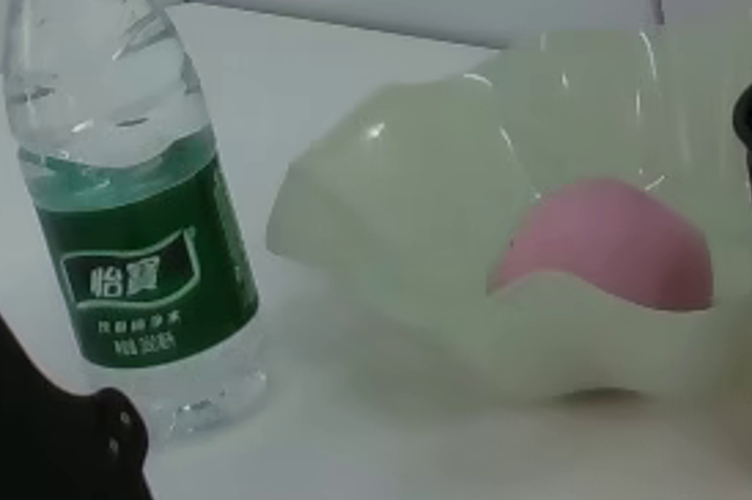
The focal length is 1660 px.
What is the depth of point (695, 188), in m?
0.564
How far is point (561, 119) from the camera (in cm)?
59.2
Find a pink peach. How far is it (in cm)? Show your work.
Pixel: (602, 248)
Edges: (517, 230), (708, 253)
Apparent span = sqrt((708 - 517)^2 + (253 - 230)^2) = 192 px
Physical span ≈ 5.4 cm
Distance = focal length * physical span / apparent span = 1660 * 5.4 / 192 = 46.7 cm
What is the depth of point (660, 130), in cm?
58.1
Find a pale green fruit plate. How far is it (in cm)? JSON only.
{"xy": [443, 237], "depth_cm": 56.9}
